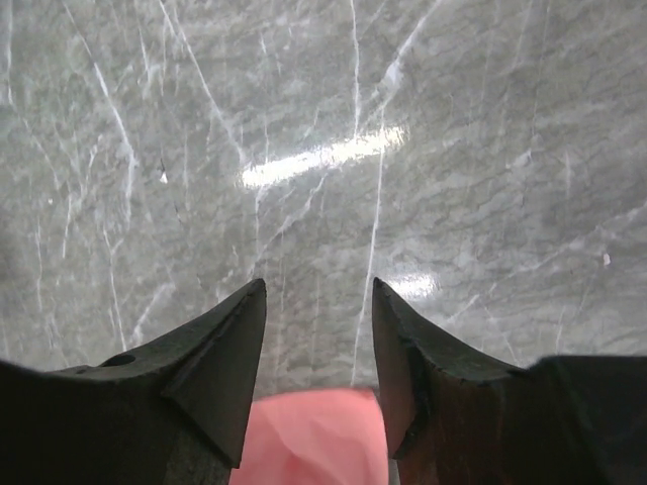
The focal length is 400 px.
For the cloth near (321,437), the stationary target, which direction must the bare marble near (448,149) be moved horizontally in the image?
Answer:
left
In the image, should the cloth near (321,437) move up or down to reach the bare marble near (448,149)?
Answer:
up
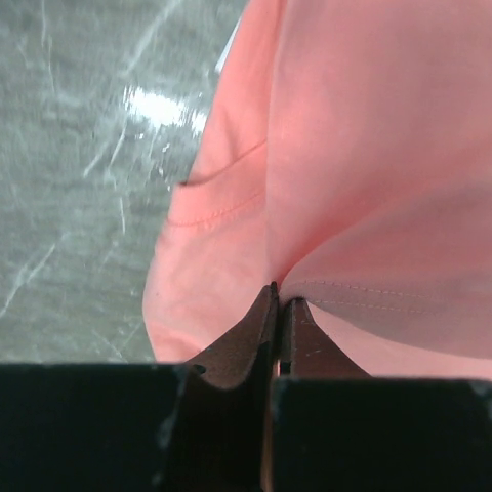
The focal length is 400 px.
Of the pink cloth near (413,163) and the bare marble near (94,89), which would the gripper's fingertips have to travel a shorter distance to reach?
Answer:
the pink cloth
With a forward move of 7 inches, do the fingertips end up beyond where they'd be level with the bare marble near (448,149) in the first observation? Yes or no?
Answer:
yes
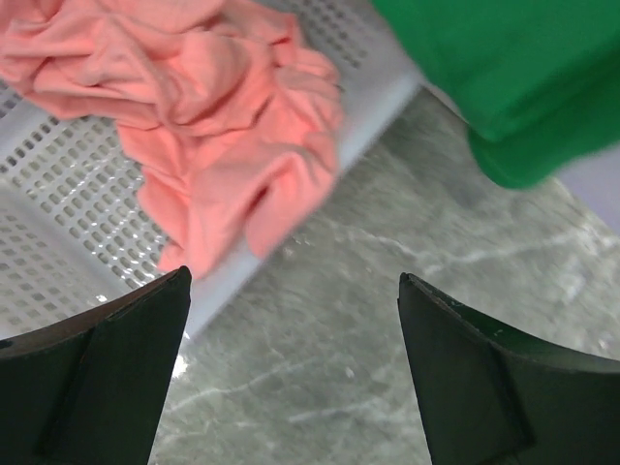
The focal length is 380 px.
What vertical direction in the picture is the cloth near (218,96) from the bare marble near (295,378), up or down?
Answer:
up
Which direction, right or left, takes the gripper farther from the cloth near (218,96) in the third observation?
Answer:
right
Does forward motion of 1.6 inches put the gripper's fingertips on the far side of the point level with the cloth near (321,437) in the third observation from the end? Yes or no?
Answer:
yes
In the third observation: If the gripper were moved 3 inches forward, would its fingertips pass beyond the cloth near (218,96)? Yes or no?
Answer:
no
